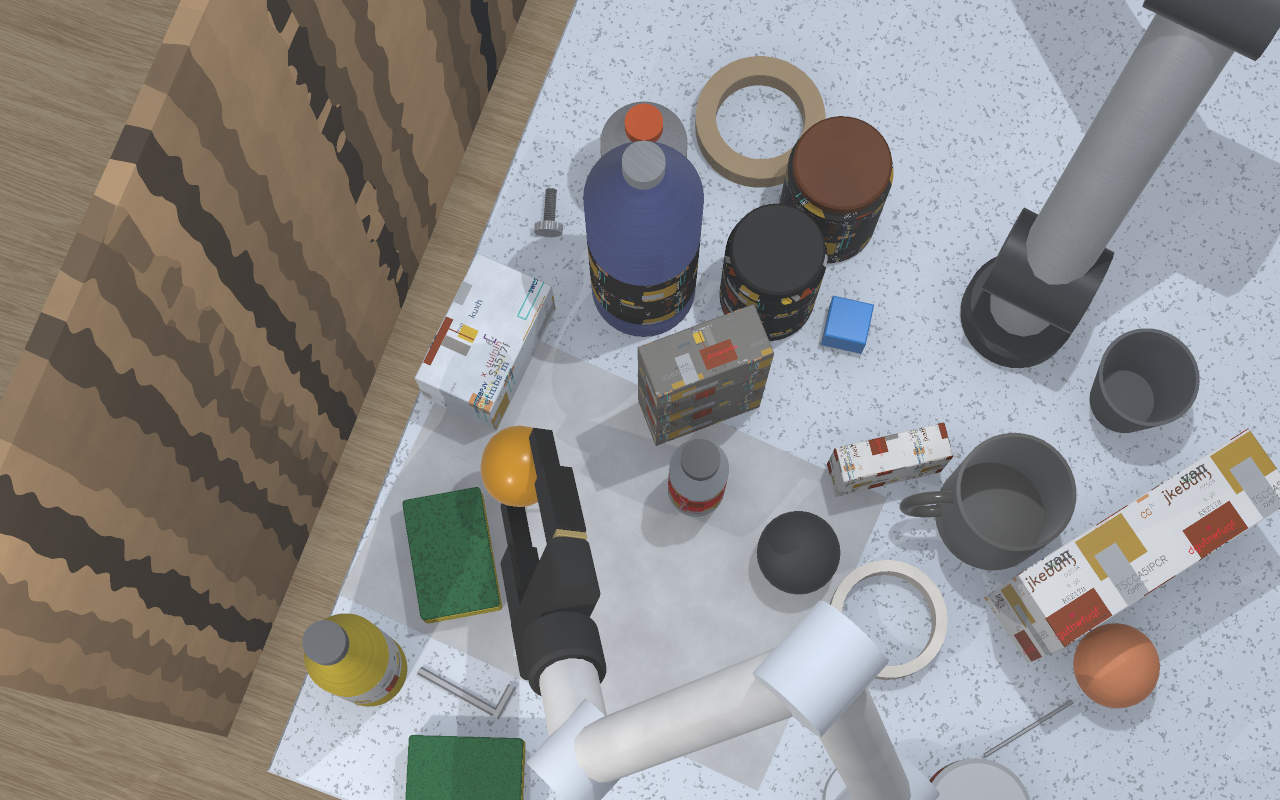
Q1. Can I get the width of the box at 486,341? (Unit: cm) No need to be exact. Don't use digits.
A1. Eight centimetres

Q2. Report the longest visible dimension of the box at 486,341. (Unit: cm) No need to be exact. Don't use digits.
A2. Twelve centimetres

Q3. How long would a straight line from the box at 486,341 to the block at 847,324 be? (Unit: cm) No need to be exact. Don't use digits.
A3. Thirty centimetres

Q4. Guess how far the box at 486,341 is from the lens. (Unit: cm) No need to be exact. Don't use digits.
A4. One hundred fifty-four centimetres

